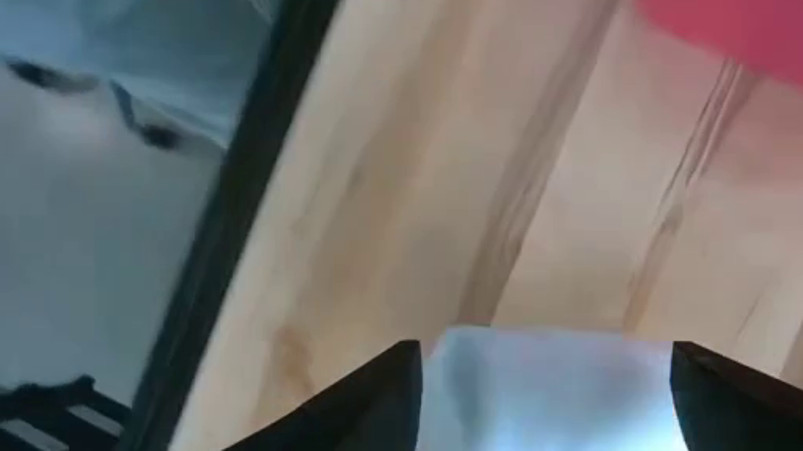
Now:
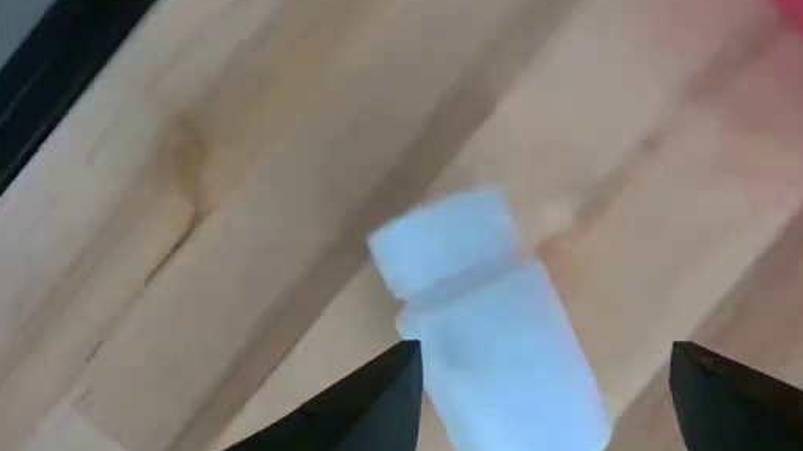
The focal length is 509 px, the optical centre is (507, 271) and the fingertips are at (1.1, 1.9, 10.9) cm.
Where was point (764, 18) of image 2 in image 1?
[737, 78]
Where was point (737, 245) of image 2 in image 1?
[791, 287]
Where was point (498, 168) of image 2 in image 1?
[544, 295]
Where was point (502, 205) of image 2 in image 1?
[558, 324]
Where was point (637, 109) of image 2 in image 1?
[647, 197]
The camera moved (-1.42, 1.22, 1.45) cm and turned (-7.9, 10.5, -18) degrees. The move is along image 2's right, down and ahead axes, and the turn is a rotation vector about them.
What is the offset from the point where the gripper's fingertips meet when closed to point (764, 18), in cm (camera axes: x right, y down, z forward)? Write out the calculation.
Match in image 1: (737, 78)
Lens distortion: small
Corrected for the turn = (737, 78) rotated by (7.9, -10.5, 18) degrees = (699, 79)
Shift in x = 699 - 764 = -65 px
Pixels from centre = 699 - 507 = 192 px
Depth = (focal length * move right - pixels from centre * move ahead) / shift = (509 * (-1.42) - 192 * 1.45) / (-65) = (-722.78 - 278.4) / (-65) = -1001.18 / (-65) = 15.4 cm
Right of the camera = (x - centre x) * depth / focal length = (764 - 507) * 15.4 / 509 = 7.8 cm
Down from the camera = (y - centre y) * depth / focal length = (18 - 271) * 15.4 / 509 = -7.7 cm
From the fingertips = (right, down, depth) - fingertips = (7.8, -7.7, 15.4) - (1.1, 1.9, 10.9) = (6.7, -9.6, 4.5) cm
Is that point where the fingertips would close? no
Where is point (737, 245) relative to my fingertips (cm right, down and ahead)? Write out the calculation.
Match in image 1: (791, 287)
Lens distortion: small
Corrected for the turn = (791, 287) rotated by (7.9, -10.5, 18) degrees = (673, 285)
Shift in x = 673 - 737 = -64 px
Pixels from centre = 673 - 507 = 166 px
Depth = (focal length * move right - pixels from centre * move ahead) / shift = (509 * (-1.42) - 166 * 1.45) / (-64) = (-722.78 - 240.7) / (-64) = -963.48 / (-64) = 15.1 cm
Right of the camera = (x - centre x) * depth / focal length = (737 - 507) * 15.1 / 509 = 6.8 cm
Down from the camera = (y - centre y) * depth / focal length = (245 - 271) * 15.1 / 509 = -0.8 cm
From the fingertips = (right, down, depth) - fingertips = (6.8, -0.8, 15.1) - (1.1, 1.9, 10.9) = (5.7, -2.7, 4.2) cm
Is that point where the fingertips would close? no
